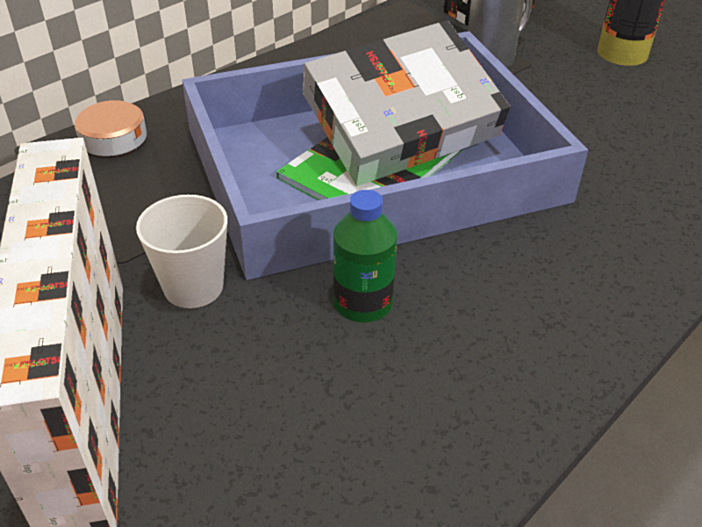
Prompt: For this image, determine the depth of the box at (403,101). Reply in plain English.
Response: 0.920 m or so.

Prompt: I'm checking: the cup at (184,231) further than 1.8 m from the camera? Reply YES or NO.
Response: NO.

Prompt: Give me the range from the camera to the bottle at (364,260). Reply in plain English.
Response: I'd estimate 0.728 m.

Prompt: what depth is the spot at pixel (668,86) at
Reply in plain English.
Response: 1.129 m, roughly.

Prompt: Measure how far the can at (111,128) and the cup at (184,231) are from each other. Reply in plain English.
Response: Best guess: 0.241 m.

Prompt: How far apart, point to point, are the box at (403,101) and the bottle at (364,260)? Reply in plain English.
Response: The distance is about 0.273 m.

Prompt: Between the spot at pixel (284,261) and the spot at pixel (76,472), how far is it? Reply in plain English.
Response: Straight line: 0.344 m.

Prompt: How far from the camera would you say the can at (111,128) is? Reply in plain English.
Response: I'd estimate 0.970 m.

